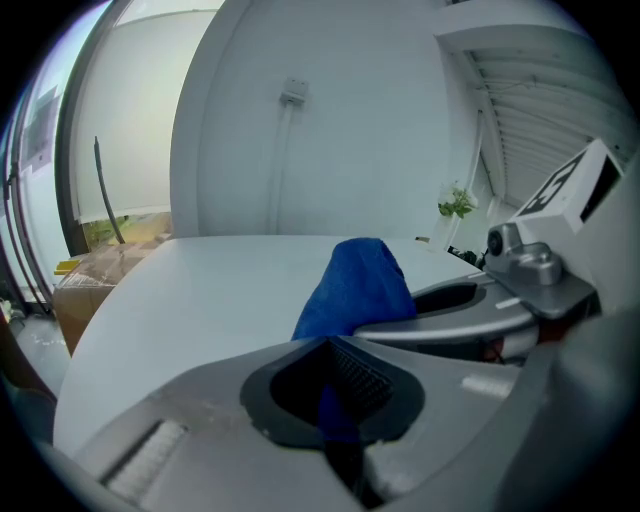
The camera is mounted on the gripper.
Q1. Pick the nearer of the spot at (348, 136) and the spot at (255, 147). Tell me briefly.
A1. The spot at (255, 147) is closer.

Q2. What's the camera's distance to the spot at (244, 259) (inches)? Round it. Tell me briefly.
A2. The spot at (244, 259) sits about 12 in away.

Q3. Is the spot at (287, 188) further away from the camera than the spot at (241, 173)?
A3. Yep.

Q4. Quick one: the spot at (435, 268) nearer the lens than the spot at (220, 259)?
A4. Nope.

